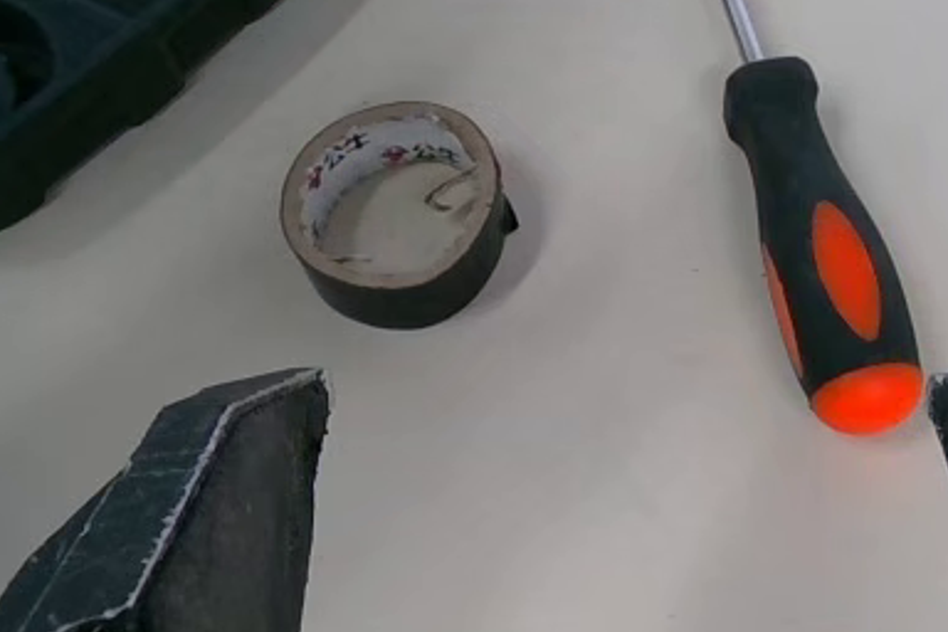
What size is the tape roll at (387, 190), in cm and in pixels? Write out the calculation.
Real span ≈ 5.5 cm
Edges: (349, 114), (451, 317)
Apparent span = √((451 - 349)² + (317 - 114)²) = 227 px
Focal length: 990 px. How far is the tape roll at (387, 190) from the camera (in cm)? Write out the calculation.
Depth = focal length · real span / apparent span = 990 · 5.5 / 227 = 24.0 cm
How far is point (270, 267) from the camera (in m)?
0.236
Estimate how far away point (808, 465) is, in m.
0.206
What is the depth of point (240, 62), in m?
0.263
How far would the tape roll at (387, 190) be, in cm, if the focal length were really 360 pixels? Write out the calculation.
Depth = focal length · real span / apparent span = 360 · 5.5 / 227 = 8.7 cm
